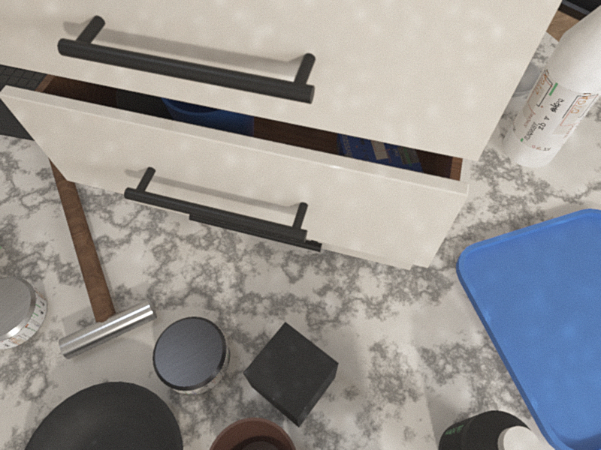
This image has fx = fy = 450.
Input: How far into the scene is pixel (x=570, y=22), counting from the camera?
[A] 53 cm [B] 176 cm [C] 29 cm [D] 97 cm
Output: B
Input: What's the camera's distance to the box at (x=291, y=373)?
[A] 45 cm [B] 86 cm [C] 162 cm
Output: A
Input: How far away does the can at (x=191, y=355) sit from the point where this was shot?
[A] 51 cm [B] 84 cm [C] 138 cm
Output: A
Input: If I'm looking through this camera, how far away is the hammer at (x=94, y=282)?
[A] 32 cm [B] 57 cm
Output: B
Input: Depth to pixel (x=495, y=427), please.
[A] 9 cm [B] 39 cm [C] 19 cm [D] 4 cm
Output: B
